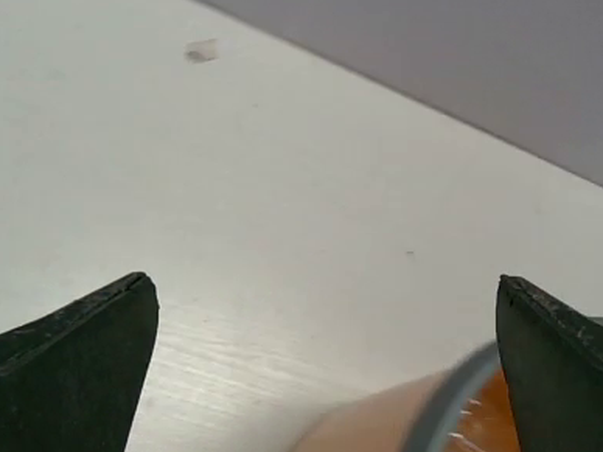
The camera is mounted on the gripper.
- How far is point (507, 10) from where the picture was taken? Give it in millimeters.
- 499 mm
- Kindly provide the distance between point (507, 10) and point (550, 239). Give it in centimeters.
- 25.1 cm
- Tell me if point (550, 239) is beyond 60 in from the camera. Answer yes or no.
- no
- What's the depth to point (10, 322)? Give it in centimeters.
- 43.1 cm
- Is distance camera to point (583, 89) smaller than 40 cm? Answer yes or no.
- no
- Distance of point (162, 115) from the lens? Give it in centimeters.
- 52.2 cm
